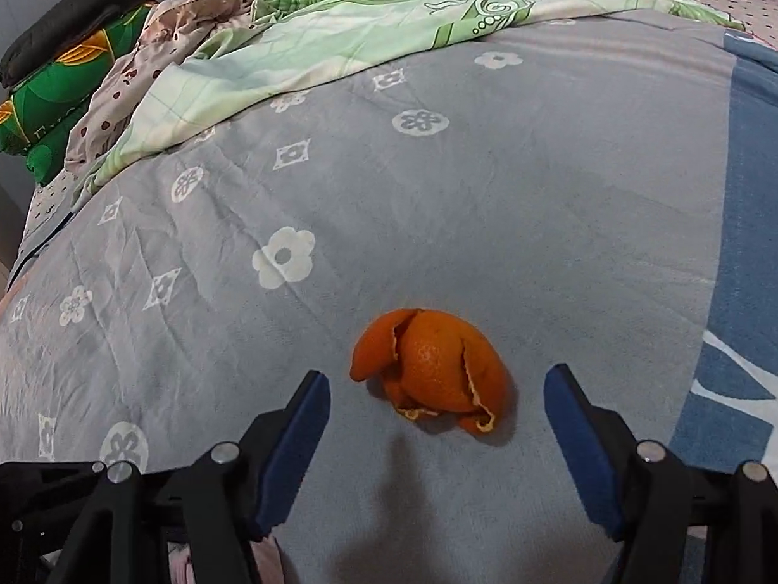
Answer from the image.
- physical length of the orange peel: 0.063 m
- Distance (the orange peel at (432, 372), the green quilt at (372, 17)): 0.533 m
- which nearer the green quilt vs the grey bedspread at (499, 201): the grey bedspread
